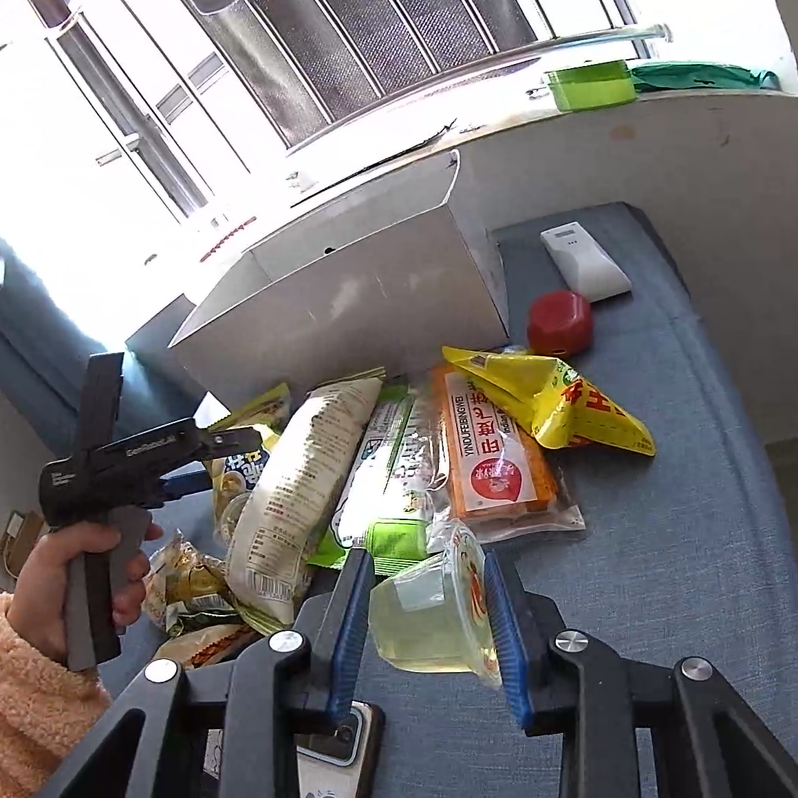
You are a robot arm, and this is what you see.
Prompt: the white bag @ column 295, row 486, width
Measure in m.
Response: approx. 0.051 metres

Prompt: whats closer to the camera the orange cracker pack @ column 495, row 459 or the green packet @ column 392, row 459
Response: the orange cracker pack

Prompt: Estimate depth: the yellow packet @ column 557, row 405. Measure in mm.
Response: approx. 195 millimetres

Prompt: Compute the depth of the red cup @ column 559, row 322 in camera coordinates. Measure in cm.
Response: approx. 26.5 centimetres

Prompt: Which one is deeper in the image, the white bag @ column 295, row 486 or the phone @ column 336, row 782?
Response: the white bag

